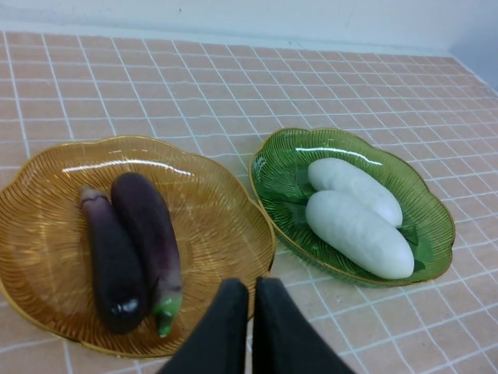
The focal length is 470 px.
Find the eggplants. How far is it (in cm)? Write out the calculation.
Location: (130, 246)
Opposite edges: (90, 262), (137, 254)
Apparent size = √((137 − 90)² + (262 − 254)²) = 48 px
Actual size ≈ 3.8 cm
Depth = focal length × actual size ÷ apparent size = 470 × 3.8 ÷ 48 = 37.2 cm
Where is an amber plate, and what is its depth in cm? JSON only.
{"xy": [36, 220], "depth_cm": 42.9}
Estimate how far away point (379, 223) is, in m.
0.51
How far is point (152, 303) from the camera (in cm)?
39.0
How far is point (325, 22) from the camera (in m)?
0.91
